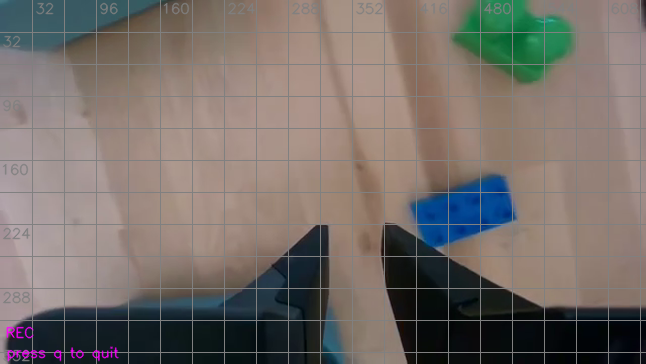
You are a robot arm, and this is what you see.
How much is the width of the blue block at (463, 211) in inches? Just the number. 1.3
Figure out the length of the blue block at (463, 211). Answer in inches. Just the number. 2.6
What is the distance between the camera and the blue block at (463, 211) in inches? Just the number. 8.8
